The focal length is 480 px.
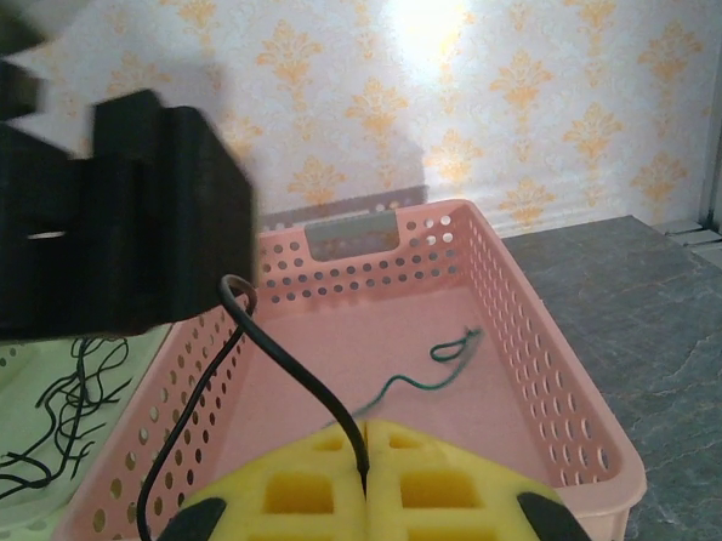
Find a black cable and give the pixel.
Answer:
(290, 364)

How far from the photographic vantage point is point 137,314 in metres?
0.106

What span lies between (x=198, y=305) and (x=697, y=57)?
0.535m

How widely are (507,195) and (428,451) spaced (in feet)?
1.510

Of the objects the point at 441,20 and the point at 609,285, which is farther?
the point at 441,20

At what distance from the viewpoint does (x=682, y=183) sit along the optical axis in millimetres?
501

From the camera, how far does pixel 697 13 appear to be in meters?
0.429

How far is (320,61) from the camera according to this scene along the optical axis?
0.436m

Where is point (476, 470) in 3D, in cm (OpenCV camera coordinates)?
(1.7, 2.9, 7.0)

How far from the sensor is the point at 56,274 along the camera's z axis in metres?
0.103

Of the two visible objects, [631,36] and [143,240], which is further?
[631,36]

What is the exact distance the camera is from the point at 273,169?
18.80 inches

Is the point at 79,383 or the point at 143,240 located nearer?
the point at 143,240

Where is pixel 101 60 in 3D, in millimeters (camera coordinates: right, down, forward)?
(-236, -192, 427)

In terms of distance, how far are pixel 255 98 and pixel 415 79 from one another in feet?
0.503

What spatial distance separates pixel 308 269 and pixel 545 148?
271mm

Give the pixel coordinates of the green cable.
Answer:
[441,359]

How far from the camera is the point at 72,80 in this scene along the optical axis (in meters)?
0.434

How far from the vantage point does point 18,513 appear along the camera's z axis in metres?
0.186
